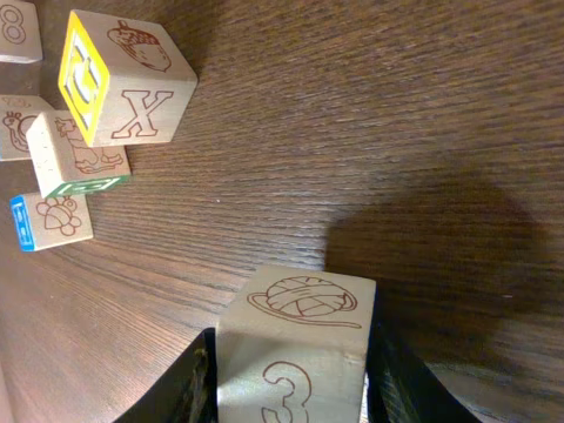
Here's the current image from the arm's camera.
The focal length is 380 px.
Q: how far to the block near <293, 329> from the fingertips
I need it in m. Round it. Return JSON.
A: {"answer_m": 0.02}
